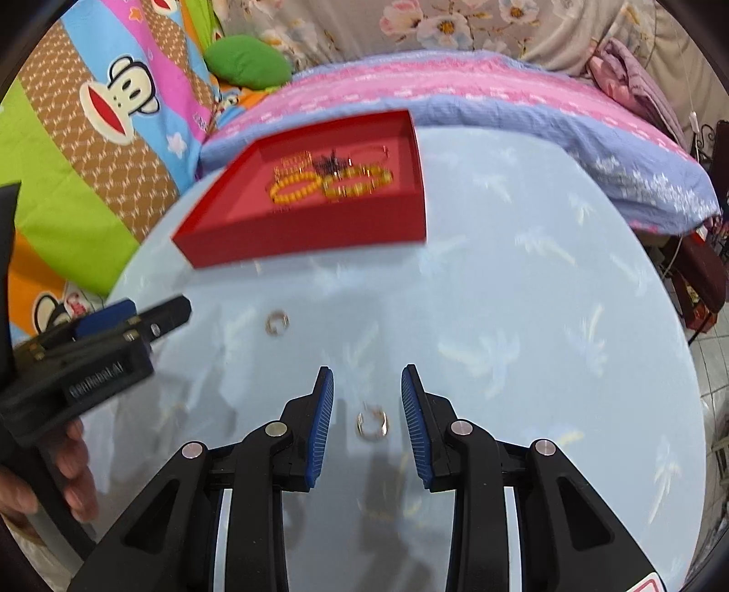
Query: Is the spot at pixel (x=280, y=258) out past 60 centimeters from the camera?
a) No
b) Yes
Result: a
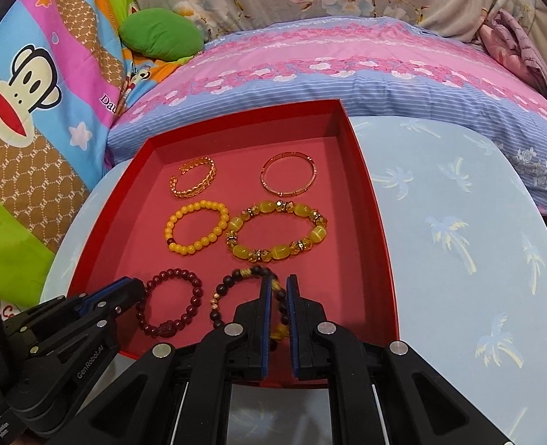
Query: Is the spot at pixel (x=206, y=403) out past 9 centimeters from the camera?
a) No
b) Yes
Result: a
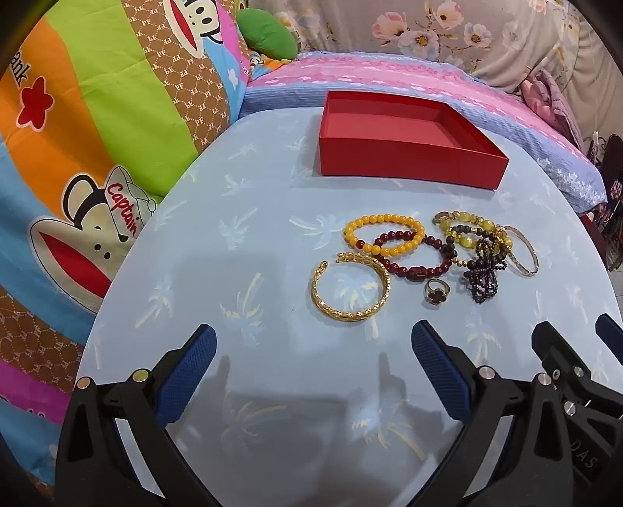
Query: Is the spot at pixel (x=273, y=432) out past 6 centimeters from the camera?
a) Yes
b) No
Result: a
